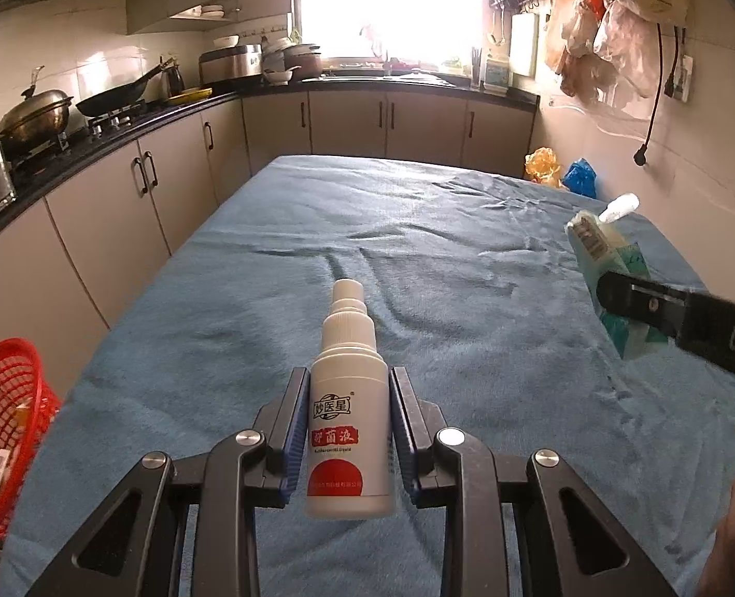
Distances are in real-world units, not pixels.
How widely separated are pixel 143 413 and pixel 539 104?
1646mm

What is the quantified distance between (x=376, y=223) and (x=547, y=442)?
9.73 inches

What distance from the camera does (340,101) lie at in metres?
1.28

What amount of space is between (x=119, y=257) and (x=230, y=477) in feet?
3.33

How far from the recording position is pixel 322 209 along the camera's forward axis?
0.33 meters

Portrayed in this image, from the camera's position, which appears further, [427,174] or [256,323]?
[427,174]

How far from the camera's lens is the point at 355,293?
139mm

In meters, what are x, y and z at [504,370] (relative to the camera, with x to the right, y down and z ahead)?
(0.087, 0.046, 0.186)

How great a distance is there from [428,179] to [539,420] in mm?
350

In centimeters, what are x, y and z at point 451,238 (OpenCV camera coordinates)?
(8.2, -5.8, 30.0)

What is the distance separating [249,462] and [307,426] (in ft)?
0.11

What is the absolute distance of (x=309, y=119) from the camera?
4.413 feet

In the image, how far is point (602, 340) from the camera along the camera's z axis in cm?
20.3

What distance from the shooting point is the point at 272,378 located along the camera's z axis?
175mm

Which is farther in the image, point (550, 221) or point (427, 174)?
point (427, 174)

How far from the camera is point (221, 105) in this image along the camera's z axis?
3.717 ft

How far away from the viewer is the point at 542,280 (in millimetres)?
257

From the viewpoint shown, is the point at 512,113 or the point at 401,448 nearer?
the point at 401,448

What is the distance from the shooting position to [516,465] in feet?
0.23

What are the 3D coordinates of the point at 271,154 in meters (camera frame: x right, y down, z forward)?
(-0.489, -0.750, 1.480)

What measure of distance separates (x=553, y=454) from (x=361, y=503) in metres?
0.06

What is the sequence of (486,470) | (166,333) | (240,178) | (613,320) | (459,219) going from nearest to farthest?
(486,470), (613,320), (166,333), (459,219), (240,178)

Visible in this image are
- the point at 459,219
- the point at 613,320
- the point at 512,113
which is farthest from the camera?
the point at 512,113
